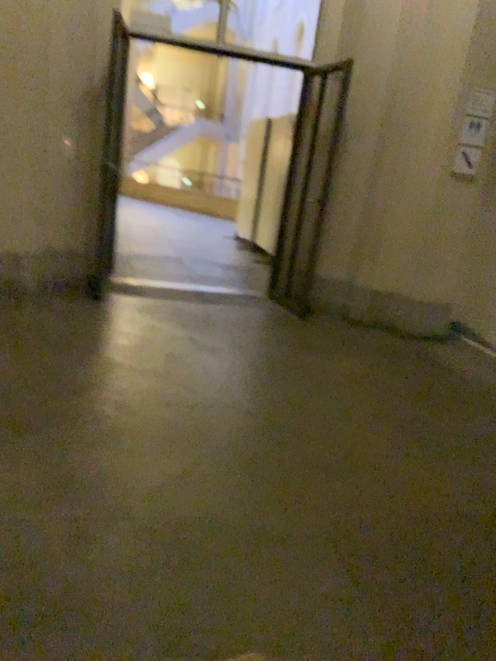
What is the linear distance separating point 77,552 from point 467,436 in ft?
7.08

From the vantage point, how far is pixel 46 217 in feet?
14.4

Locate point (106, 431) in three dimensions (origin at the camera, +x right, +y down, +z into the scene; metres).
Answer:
(-0.62, 0.48, 2.44)

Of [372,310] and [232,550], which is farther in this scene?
[372,310]

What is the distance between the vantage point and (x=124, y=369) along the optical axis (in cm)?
315

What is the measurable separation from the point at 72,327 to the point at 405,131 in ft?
10.1

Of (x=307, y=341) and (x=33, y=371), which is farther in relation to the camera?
(x=307, y=341)

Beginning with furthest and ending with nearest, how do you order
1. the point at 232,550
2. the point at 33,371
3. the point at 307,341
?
the point at 307,341 → the point at 33,371 → the point at 232,550

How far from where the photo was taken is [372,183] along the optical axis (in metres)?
4.80

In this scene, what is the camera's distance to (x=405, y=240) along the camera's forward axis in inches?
186

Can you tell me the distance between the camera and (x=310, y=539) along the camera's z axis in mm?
1931

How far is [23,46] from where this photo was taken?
3.84 m

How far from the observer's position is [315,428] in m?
2.79

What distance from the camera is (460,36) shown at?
422cm

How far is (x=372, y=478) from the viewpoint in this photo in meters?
2.41

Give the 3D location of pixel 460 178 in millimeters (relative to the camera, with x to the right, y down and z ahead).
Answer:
(1710, -1167, 4461)

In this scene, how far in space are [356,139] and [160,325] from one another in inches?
93.7

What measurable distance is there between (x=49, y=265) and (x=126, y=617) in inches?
136

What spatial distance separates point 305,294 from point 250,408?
2227 millimetres

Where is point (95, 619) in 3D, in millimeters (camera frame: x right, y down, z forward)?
(-404, 790, 1479)

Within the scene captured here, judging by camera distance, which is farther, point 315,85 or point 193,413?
point 315,85

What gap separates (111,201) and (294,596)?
3.56m

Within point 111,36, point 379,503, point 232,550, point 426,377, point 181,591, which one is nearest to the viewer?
point 181,591
